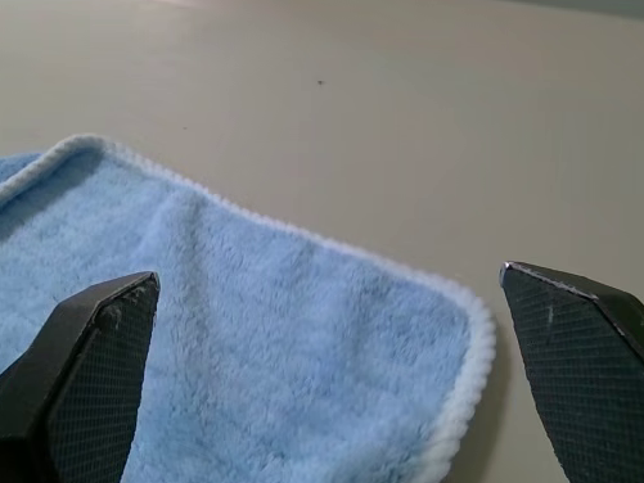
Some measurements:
Is the spot at x=251, y=405 farther from the camera than the spot at x=73, y=261, or is it the other way around?
Answer: The spot at x=73, y=261
Tell me how much more distant the spot at x=48, y=158 is than the spot at x=315, y=351. Use cm.
Answer: 8.4 cm
How far away from the viewer does the spot at x=116, y=434 sit (cm)?
Answer: 7.5 cm
